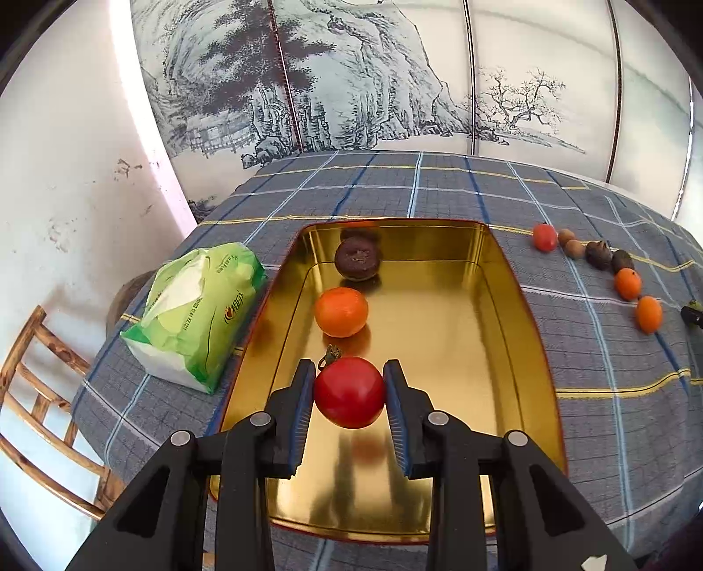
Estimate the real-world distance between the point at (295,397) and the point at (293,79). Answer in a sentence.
A straight line from the point at (295,397) to the point at (293,79) would be 76.5 centimetres long.
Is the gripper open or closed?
Closed around a red tomato
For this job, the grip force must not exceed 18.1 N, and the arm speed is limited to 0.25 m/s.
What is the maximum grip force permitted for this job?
The maximum permitted grip force is 18.1 N.
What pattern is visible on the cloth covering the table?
The cloth has a checked pattern of crossing lines.
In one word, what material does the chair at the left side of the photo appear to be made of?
Wood
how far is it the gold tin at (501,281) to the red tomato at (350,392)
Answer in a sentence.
Taking depth into account, the gold tin at (501,281) and the red tomato at (350,392) are 15.8 centimetres apart.
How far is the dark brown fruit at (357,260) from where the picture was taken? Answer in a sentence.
The dark brown fruit at (357,260) appears at a camera distance of 23.7 centimetres.
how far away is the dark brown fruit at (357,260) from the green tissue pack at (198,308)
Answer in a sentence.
A straight line from the green tissue pack at (198,308) to the dark brown fruit at (357,260) would be 13.8 centimetres long.
